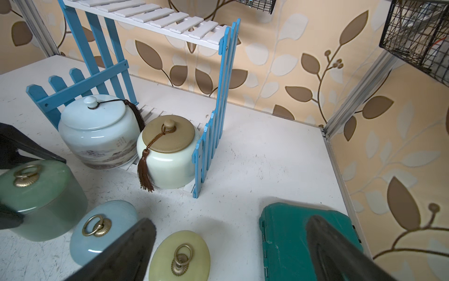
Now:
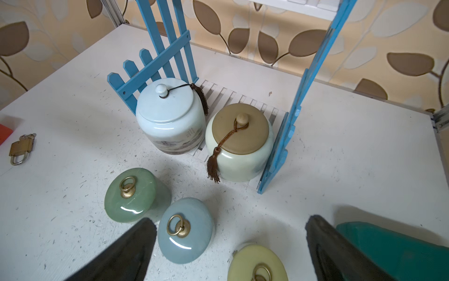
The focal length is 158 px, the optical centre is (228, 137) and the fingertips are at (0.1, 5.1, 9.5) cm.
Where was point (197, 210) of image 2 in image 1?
[121, 209]
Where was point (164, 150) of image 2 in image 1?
[90, 163]
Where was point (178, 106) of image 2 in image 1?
[107, 116]
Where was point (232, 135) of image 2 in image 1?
[160, 138]
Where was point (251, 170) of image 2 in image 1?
[182, 170]
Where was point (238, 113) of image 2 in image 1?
[166, 119]
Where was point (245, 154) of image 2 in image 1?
[172, 153]
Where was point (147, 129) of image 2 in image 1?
[71, 139]
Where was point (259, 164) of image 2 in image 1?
[188, 163]
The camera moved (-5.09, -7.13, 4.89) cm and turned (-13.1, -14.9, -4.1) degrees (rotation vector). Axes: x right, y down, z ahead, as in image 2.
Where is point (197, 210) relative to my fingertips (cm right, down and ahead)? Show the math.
Same point in image 1: (121, 209)
Lens distortion: small
With the camera's turn undone = (121, 209) rotated by (13.1, 14.9, 4.1) degrees = (175, 158)
Shift in y = 158 − 210 = -52 px
Pixels from centre = 158 − 137 = 21 px
Depth = (focal length × move down − pixels from centre × move ahead) / shift = (158 × (-7.13) − 21 × 4.89) / (-52) = (-1126.54 − 102.69) / (-52) = -1229.23 / (-52) = 23.6 cm
Right of the camera ≈ -4.7 cm
Down from the camera ≈ 10.3 cm
Offset = (right, down, depth) − fingertips = (-4.7, 10.3, 23.6) − (0.1, 5.1, 9.5) = (-4.8, 5.2, 14.1) cm
Between the fingers? no
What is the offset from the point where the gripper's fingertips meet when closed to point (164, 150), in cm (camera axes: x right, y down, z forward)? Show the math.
Same point in image 1: (90, 163)
Lens distortion: small
With the camera's turn undone = (90, 163) rotated by (13.1, 14.9, 4.1) degrees = (150, 118)
Shift in y = 118 − 150 = -32 px
Pixels from centre = 118 − 137 = -19 px
Depth = (focal length × move down − pixels from centre × move ahead) / shift = (158 × (-7.13) − (-19) × 4.89) / (-32) = (-1126.54 − (-92.91)) / (-32) = -1033.63 / (-32) = 32.3 cm
Right of the camera ≈ -13.2 cm
Down from the camera ≈ 2.5 cm
Offset = (right, down, depth) − fingertips = (-13.2, 2.5, 32.3) − (0.1, 5.1, 9.5) = (-13.3, -2.6, 22.8) cm
Between the fingers? no
